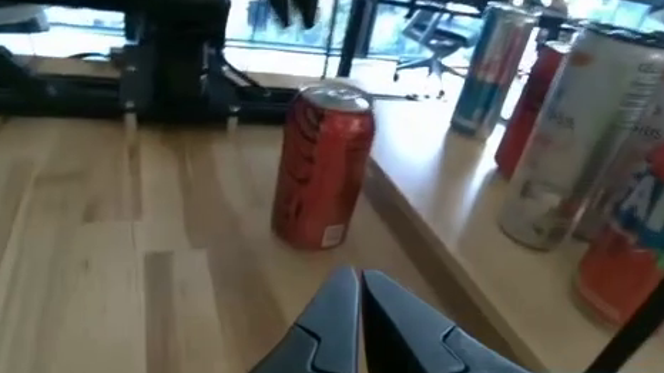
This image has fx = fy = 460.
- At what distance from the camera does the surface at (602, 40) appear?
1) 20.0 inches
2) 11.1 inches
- 2
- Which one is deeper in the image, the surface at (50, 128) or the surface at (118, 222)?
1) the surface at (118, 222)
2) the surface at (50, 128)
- 2
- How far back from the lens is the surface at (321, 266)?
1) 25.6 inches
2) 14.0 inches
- 2
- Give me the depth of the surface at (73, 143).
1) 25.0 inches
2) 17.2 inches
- 2
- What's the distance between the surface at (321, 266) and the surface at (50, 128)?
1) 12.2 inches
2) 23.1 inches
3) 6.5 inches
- 1
